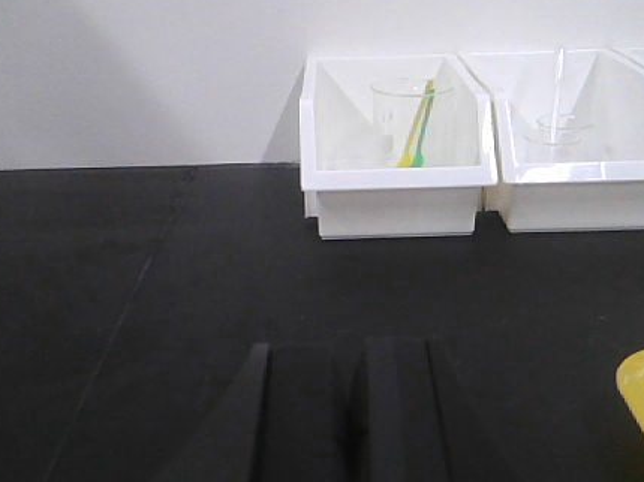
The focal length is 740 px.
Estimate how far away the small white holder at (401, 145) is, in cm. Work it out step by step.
Actual size ≈ 15.2 cm
Edge pixels: (301, 147), (493, 145)
Size in pixels = √((493 - 301)² + (147 - 145)²) = 192 px
Distance = focal length × actual size / size in pixels = 740 × 15.2 / 192 = 58.6 cm
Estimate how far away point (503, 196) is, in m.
0.614
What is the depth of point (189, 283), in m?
0.553
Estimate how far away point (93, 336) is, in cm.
48.9
